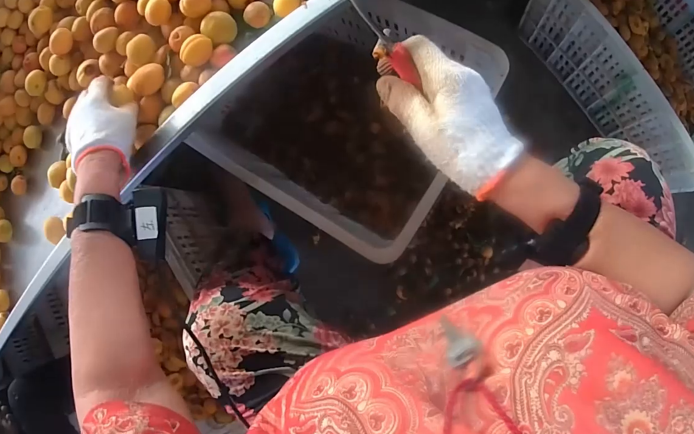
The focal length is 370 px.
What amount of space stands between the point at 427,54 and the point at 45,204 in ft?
2.050

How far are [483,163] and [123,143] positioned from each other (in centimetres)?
33.4

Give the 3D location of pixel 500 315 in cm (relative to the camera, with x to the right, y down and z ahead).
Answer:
(10.2, 6.5, 22.6)

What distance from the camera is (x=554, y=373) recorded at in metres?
0.168

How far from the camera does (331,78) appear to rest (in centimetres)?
70.8

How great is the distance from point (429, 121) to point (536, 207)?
99 mm

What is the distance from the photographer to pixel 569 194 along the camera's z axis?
0.237m

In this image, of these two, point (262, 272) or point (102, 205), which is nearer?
point (102, 205)

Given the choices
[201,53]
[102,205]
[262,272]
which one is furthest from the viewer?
[262,272]

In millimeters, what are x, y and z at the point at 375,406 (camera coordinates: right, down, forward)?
(18, 117, 209)

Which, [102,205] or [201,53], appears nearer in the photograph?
[102,205]

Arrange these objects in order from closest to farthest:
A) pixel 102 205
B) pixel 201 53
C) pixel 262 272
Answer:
pixel 102 205 < pixel 201 53 < pixel 262 272

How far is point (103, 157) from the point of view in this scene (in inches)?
11.69

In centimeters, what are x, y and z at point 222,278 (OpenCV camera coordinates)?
(-16.0, 7.9, 45.9)

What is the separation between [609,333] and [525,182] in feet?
0.397

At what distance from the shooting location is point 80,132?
308mm

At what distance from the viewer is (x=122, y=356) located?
0.789 ft

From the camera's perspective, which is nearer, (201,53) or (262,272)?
(201,53)

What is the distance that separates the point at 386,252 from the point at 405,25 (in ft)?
1.184

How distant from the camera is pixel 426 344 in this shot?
25.7 cm

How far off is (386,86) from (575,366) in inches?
9.30

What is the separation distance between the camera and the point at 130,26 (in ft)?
1.315

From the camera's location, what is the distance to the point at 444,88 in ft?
0.812
